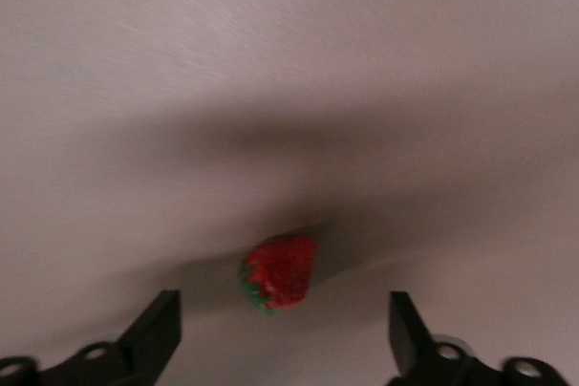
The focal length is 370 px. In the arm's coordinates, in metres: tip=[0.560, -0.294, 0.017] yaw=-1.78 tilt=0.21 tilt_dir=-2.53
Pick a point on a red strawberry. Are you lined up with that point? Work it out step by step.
Red strawberry: at (274, 273)
Where the gripper would land: (285, 300)
Offset right in the picture ≈ -0.005 m
Offset up in the picture ≈ 0.014 m
Picture right, in the arm's axes = (cos(yaw), sin(yaw)) = (cos(-1.78), sin(-1.78)) = (-0.208, -0.978)
Picture up, in the arm's axes = (-sin(yaw), cos(yaw)) = (0.978, -0.208)
Move = offset right × picture right + offset up × picture up = -0.005 × (-0.208, -0.978) + 0.014 × (0.978, -0.208) = (0.015, 0.002) m
New position = tip + move = (0.560, -0.294) + (0.015, 0.002) = (0.575, -0.292) m
Distance to move = √(0.015² + 0.002²) = 0.015 m
Lined up (within 0.02 m)? 0.015 < 0.02, so yes
